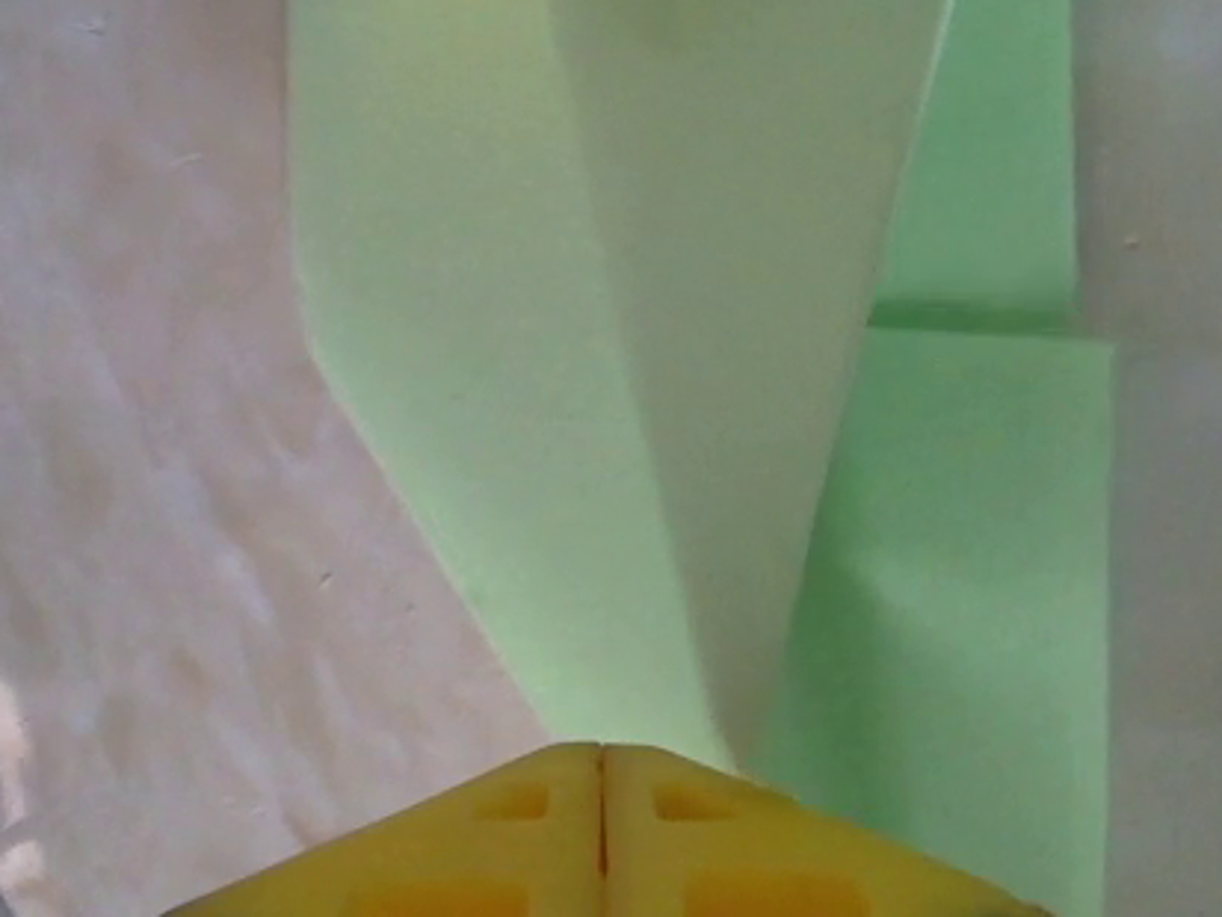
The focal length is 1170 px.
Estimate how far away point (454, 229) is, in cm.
13.0
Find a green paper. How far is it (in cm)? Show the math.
Location: (942, 687)
Edges: (794, 630), (1105, 644)
Size in the image = sqrt((1105 - 794)**2 + (644 - 630)**2) = 311 px
Physical size ~ 2.6 cm
Distance = focal length * physical size / size in the image = 1170 * 2.6 / 311 = 9.8 cm
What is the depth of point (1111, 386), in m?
0.086
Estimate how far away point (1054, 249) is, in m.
0.087
